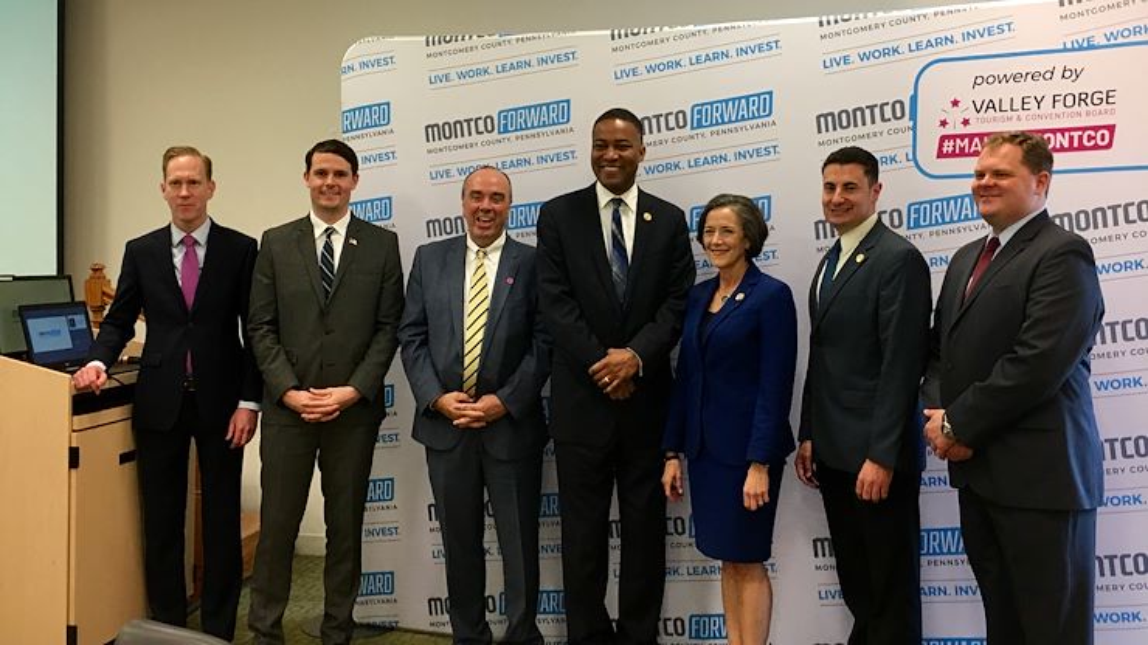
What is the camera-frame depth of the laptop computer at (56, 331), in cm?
308.6
